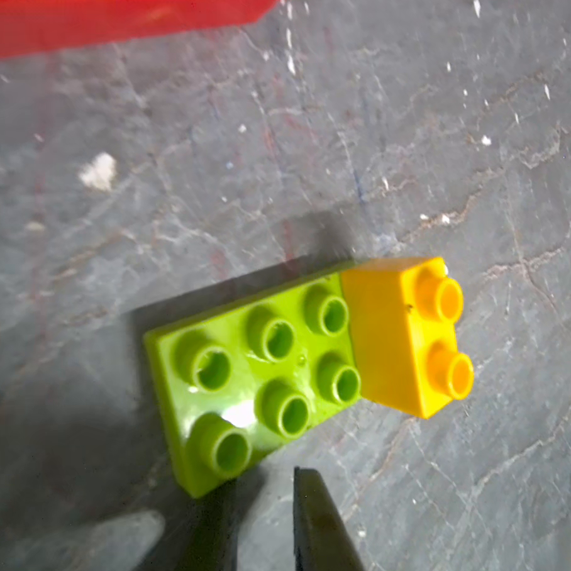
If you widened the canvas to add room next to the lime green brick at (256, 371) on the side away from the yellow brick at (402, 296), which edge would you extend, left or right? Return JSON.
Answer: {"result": "left"}
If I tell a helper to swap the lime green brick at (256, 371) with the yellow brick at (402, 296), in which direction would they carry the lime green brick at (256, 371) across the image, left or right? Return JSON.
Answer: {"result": "right"}
